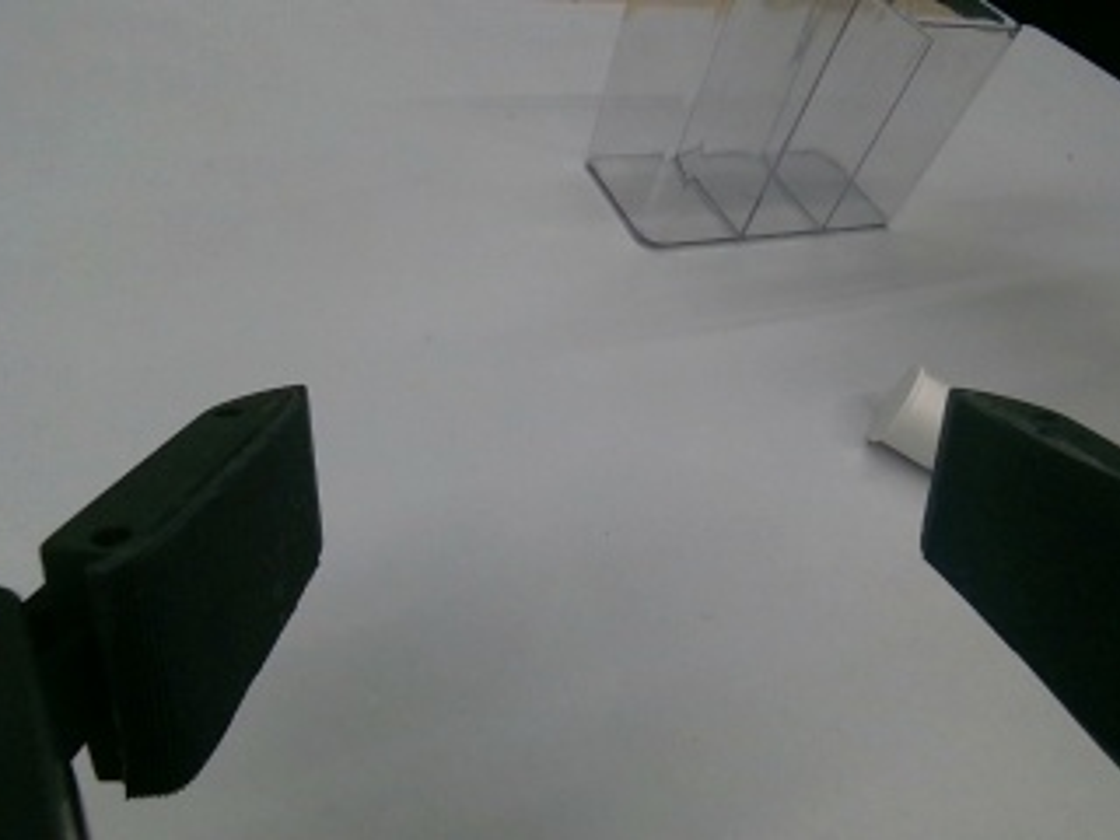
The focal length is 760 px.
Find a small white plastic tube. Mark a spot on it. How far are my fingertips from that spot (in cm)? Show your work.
Where the fingertips would meet: pixel (642, 434), depth ~ 11.2 cm
Small white plastic tube: pixel (911, 411), depth ~ 22.5 cm
Forward = object depth - fingertip depth = 22.5 - 11.2 = 11.3 cm
Right of the fingertips ~ 9.0 cm
Down from the fingertips ~ -0.5 cm
Distance = sqrt(forward**2 + right**2 + down**2) = sqrt(11.3**2 + 9.0**2 + (-0.5)**2) = 14.5 cm
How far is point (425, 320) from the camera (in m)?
0.231
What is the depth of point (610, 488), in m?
0.207
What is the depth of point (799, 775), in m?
0.167
